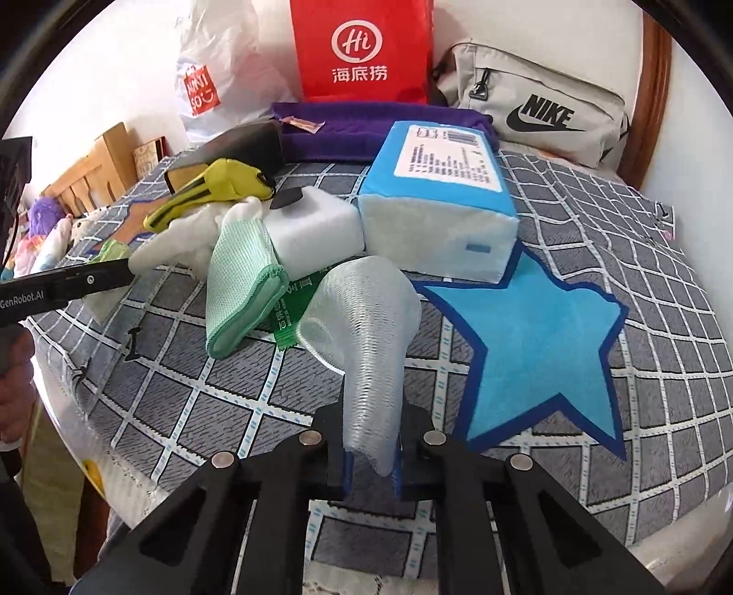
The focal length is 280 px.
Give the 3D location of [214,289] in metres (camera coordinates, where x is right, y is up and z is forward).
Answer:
(-0.092, 0.013, 0.145)

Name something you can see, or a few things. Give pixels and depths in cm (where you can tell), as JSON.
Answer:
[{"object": "checked bedspread", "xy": [183, 412], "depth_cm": 12.2}, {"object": "white sponge block", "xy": [316, 229], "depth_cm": 14.1}, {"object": "white mesh pouch", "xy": [367, 348]}, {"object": "small green packet", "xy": [289, 316], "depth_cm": 15.3}, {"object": "mint cloth", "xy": [238, 293], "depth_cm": 13.4}, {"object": "blue tissue pack", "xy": [440, 202], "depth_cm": 13.5}]

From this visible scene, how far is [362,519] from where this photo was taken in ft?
0.303

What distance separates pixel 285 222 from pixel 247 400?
3.79 inches

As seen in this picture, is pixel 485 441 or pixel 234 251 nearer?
pixel 485 441

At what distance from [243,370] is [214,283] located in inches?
2.10

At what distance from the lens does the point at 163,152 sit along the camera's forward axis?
0.600 m

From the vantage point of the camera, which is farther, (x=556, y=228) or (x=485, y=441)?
(x=556, y=228)

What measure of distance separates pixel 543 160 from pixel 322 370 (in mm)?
412

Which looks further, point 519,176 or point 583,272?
point 519,176

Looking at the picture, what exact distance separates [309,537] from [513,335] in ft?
0.470

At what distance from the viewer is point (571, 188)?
0.271 metres

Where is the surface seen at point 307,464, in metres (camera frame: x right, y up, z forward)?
(-0.018, -0.043, 0.070)

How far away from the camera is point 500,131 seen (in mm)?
357

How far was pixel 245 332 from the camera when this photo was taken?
0.139 metres

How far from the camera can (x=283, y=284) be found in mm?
132

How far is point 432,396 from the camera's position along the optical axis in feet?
0.418

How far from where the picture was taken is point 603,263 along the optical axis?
0.168m
